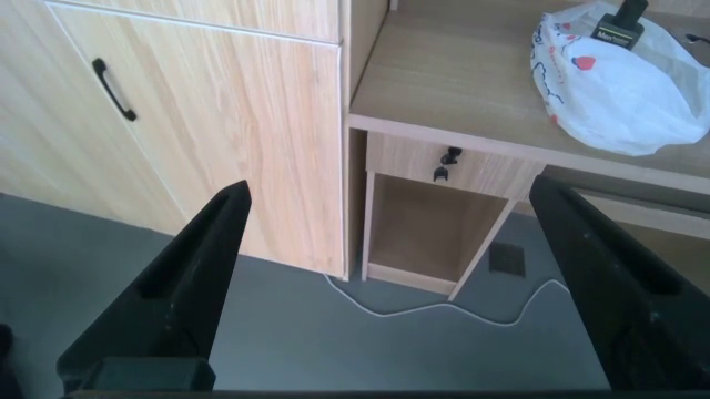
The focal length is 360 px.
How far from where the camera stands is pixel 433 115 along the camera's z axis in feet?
1.79

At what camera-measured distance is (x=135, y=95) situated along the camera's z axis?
61.9 centimetres

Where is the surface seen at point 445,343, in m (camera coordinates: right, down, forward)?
(0.252, 0.372, 1.005)

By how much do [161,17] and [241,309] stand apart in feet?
2.58

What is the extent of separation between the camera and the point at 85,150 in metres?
0.80

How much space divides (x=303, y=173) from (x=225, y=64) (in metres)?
0.23

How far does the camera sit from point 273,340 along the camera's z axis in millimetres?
1001

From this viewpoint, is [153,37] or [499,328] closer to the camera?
[153,37]

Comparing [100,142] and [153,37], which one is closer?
[153,37]

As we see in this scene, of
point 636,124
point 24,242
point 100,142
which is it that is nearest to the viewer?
point 636,124

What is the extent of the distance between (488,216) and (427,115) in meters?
0.34

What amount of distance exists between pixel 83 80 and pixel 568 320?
1.28 m

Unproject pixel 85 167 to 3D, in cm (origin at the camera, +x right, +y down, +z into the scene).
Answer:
(-64.1, -9.8, 86.4)

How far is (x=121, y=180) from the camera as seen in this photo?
867 millimetres

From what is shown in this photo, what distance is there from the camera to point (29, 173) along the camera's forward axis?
0.97 m

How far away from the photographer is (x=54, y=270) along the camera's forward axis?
110.8 cm

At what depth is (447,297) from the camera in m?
1.07

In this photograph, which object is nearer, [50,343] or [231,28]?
[231,28]

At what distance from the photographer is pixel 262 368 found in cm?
96.2

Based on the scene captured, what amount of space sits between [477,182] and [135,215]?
0.91 m

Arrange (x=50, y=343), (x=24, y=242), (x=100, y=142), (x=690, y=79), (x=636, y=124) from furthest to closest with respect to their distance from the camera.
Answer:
(x=24, y=242) > (x=50, y=343) > (x=100, y=142) > (x=690, y=79) > (x=636, y=124)

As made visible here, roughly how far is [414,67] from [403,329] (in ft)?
2.33

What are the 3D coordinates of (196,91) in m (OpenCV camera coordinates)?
(-0.251, -0.187, 0.579)
